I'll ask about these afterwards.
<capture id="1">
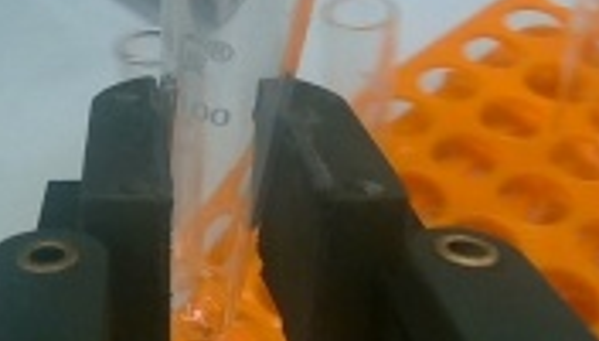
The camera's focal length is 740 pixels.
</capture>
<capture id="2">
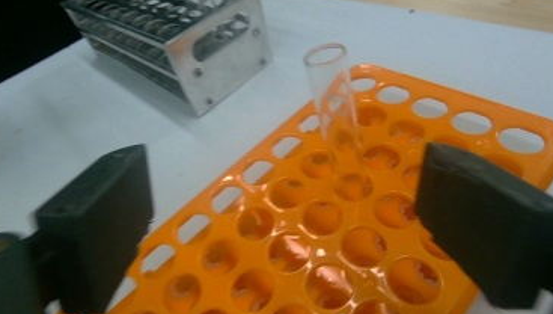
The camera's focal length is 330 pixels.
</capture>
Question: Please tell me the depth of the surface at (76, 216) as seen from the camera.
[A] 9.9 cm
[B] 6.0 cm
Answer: B

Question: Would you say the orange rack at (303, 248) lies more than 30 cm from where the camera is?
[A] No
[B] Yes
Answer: A

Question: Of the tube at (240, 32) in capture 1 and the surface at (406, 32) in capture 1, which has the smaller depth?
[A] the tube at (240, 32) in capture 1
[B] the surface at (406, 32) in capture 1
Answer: A

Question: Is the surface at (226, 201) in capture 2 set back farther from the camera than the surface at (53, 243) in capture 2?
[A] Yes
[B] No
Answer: A

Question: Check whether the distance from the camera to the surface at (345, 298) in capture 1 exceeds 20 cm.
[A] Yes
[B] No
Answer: B

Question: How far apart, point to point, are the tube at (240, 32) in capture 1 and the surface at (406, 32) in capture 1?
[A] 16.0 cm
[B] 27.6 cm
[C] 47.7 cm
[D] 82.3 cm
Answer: B

